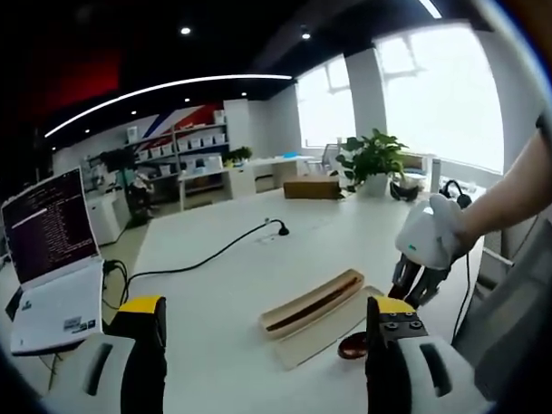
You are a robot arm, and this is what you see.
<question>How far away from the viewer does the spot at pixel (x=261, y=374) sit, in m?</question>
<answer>The camera sees the spot at pixel (x=261, y=374) at a depth of 0.208 metres.</answer>
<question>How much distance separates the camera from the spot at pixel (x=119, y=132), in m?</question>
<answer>The spot at pixel (x=119, y=132) appears at a camera distance of 4.390 metres.</answer>
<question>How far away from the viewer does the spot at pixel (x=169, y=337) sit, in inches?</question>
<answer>Seen from the camera, the spot at pixel (x=169, y=337) lies at a depth of 10.5 inches.</answer>
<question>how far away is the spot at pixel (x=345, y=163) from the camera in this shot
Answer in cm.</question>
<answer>The spot at pixel (x=345, y=163) lies at roughly 96.3 centimetres from the camera.</answer>
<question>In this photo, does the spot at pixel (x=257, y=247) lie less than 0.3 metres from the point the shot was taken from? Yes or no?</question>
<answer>no</answer>
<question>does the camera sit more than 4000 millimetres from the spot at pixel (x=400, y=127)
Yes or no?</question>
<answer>no</answer>
